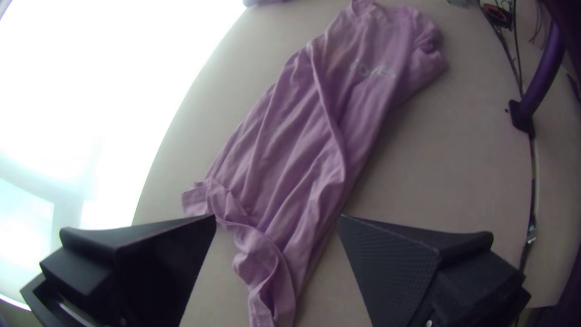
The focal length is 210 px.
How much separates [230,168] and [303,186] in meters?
0.141

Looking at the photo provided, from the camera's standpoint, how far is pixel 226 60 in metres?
0.486

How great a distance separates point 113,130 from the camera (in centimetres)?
48.8

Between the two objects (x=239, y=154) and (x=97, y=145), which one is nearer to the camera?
(x=239, y=154)

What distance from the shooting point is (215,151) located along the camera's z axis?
14.72 inches

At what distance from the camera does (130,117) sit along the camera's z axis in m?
0.524

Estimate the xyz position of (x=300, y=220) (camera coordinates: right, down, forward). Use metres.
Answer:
(0.028, 0.061, 0.233)

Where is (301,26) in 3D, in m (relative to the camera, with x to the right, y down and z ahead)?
(0.058, -0.316, 0.391)

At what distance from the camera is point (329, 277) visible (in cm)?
20.9

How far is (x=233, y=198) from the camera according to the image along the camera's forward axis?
11.33 inches

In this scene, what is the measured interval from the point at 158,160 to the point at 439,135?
579 mm

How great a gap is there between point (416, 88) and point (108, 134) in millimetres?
741

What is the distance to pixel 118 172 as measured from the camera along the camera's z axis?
525mm

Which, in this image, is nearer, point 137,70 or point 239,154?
point 239,154

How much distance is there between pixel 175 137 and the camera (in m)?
0.474

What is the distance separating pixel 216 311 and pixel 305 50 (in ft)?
1.460

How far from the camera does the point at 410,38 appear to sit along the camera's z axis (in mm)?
233

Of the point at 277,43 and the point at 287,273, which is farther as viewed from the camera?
the point at 277,43

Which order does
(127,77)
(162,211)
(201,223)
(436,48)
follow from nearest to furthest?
(201,223) < (436,48) < (162,211) < (127,77)

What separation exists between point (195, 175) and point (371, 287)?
365 millimetres

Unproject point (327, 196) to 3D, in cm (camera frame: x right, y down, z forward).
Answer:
(5.5, 3.1, 21.7)

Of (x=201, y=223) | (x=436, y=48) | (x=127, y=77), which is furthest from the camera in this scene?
(x=127, y=77)

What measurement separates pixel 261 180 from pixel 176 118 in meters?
0.365
